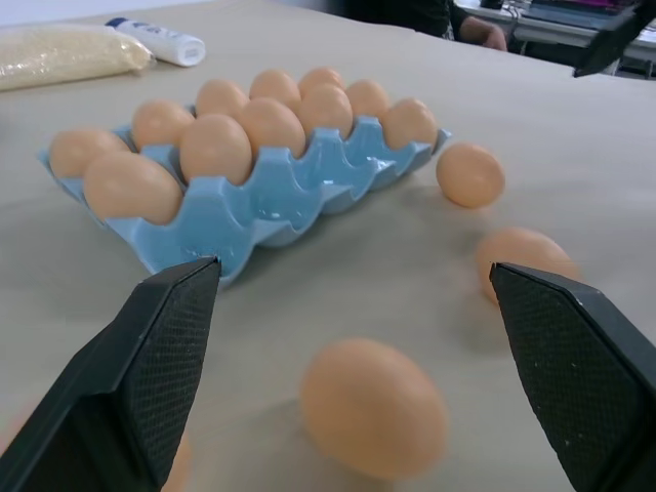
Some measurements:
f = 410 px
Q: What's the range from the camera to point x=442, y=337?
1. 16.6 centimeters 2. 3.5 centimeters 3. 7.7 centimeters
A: 1. 16.6 centimeters
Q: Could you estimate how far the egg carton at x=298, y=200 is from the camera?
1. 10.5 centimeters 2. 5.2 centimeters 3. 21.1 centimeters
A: 3. 21.1 centimeters
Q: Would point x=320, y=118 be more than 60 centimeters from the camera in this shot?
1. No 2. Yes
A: 1. No
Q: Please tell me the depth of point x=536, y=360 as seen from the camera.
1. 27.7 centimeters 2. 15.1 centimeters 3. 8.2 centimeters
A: 3. 8.2 centimeters
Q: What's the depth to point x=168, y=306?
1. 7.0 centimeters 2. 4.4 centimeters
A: 1. 7.0 centimeters
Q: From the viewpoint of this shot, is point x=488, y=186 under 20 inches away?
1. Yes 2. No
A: 1. Yes
